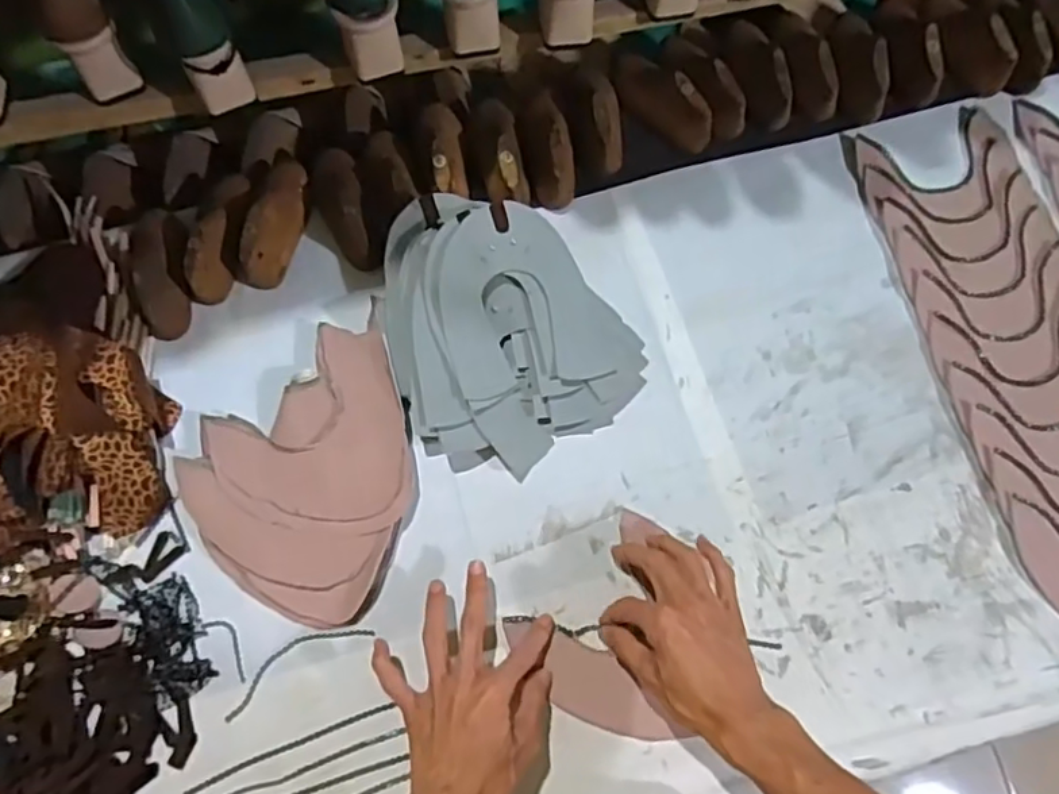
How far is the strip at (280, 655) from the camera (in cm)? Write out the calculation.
Edges: (224, 720), (374, 631)
True span ≈ 14.3 cm
Span in the image = sqrt((374 - 224)^2 + (720 - 631)^2) = 174 px
Focal length ≈ 750 px
Depth = focal length * true span / span in the image = 750 * 14.3 / 174 = 61.6 cm
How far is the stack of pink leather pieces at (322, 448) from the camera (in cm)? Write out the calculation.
Edges: (322, 322), (322, 629)
True span ≈ 26.9 cm
Span in the image = 629 - 322 = 307 px
Depth = focal length * true span / span in the image = 750 * 26.9 / 307 = 65.7 cm
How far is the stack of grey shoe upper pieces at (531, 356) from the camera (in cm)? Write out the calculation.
Edges: (517, 201), (517, 480)
True span ≈ 24.9 cm
Span in the image = 480 - 201 = 279 px
Depth = focal length * true span / span in the image = 750 * 24.9 / 279 = 66.9 cm
